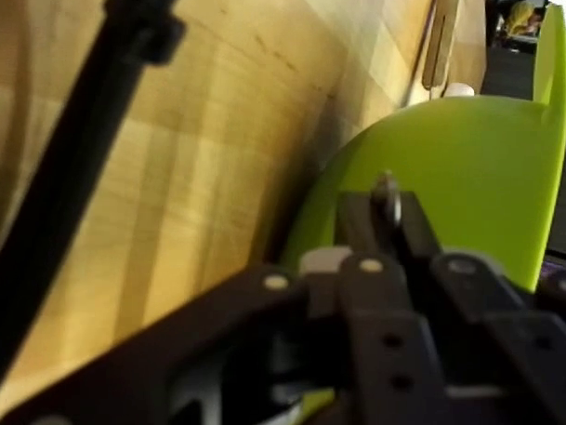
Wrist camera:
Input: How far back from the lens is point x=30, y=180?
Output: 11.4 cm.
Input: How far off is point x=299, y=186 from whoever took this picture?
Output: 26.7 cm.
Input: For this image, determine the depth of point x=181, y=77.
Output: 15.4 cm.
